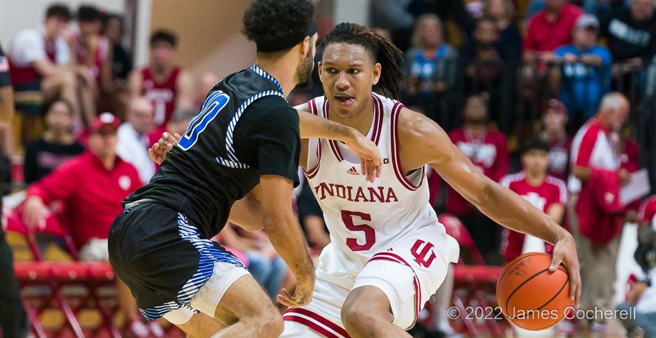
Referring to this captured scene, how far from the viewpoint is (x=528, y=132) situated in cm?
1968

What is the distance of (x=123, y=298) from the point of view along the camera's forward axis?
548 inches

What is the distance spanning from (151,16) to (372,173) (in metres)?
14.2

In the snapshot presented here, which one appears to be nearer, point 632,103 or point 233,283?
point 233,283

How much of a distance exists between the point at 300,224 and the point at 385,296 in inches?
302

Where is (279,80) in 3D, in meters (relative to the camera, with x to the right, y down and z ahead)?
(-0.21, -0.38, 7.36)

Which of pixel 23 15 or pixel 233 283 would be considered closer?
pixel 233 283

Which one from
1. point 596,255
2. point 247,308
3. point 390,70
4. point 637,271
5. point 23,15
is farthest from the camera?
point 23,15

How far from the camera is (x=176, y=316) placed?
24.2 feet

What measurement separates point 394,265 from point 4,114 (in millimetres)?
3183

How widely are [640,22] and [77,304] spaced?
757cm

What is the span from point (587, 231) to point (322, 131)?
9257 mm

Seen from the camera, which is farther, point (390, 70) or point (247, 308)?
point (390, 70)

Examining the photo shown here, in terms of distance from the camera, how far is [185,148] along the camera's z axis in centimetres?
711

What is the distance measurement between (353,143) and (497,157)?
985cm

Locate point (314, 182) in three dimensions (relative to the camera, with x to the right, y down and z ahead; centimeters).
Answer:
(-7, 7, 888)

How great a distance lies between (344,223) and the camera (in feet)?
29.1

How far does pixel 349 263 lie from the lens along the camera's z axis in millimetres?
8863

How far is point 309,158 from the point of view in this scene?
8863 millimetres

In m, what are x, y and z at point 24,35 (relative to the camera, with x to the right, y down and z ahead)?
(-3.23, -1.42, 18.02)

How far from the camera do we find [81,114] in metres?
18.4

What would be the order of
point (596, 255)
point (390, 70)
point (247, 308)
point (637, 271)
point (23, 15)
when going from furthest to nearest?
point (23, 15) > point (596, 255) > point (637, 271) > point (390, 70) > point (247, 308)

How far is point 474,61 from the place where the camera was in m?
19.3
